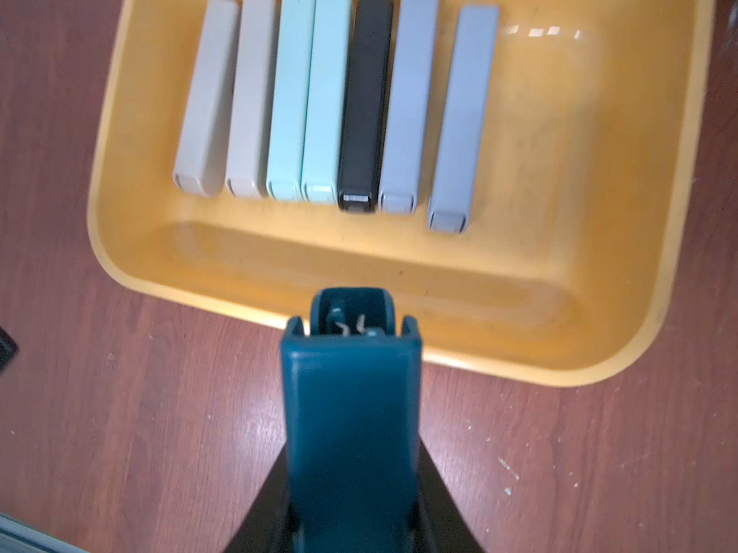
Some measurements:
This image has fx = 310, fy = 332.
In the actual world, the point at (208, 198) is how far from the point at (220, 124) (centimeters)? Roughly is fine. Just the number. 6
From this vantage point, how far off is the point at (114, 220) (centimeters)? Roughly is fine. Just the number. 23
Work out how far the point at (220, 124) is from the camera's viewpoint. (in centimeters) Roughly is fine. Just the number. 25
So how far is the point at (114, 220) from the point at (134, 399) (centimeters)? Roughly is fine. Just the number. 15
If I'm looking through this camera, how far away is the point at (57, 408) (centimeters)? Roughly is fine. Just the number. 28
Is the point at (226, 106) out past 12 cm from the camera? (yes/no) Yes
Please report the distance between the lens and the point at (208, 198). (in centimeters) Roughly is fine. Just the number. 27
